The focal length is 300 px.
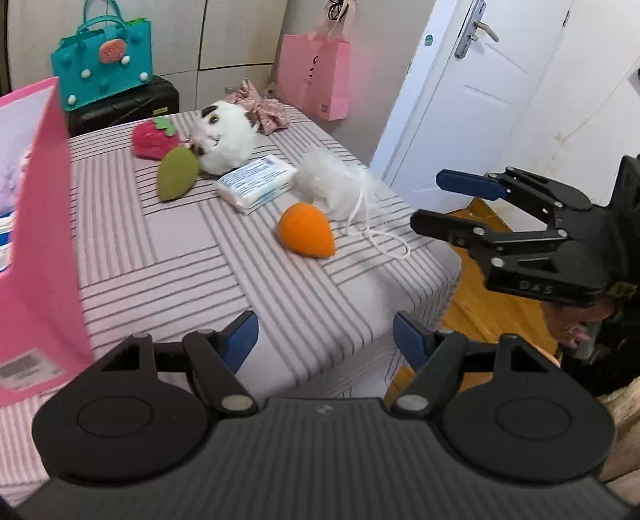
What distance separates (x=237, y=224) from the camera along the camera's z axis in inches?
10.44

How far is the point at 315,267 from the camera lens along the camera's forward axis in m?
0.254

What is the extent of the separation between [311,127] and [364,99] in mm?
509

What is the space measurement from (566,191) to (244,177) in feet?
0.972

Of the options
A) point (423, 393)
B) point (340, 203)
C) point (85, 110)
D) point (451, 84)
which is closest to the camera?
point (423, 393)

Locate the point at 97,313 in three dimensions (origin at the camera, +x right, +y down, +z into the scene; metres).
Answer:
(-0.165, 0.048, 0.169)

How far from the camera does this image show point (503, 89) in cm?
95.8

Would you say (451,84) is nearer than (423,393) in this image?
No

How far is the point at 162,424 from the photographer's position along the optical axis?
1.85 inches

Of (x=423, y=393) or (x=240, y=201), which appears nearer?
(x=423, y=393)

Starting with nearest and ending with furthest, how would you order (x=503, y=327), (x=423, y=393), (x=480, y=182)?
(x=423, y=393)
(x=480, y=182)
(x=503, y=327)

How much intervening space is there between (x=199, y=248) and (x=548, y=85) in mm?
1699

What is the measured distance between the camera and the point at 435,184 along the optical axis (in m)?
1.246

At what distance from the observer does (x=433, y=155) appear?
3.476ft

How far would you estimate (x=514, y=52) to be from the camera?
80.1cm

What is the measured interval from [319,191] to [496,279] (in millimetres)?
180

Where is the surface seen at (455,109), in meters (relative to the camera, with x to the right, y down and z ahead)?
(0.469, -0.489, 0.904)

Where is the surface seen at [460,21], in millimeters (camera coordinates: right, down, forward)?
(394, -645, 601)

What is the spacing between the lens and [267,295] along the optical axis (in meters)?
0.224

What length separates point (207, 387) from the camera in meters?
0.065

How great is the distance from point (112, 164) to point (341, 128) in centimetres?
81.1

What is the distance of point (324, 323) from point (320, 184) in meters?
0.127

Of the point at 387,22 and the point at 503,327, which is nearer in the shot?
the point at 387,22
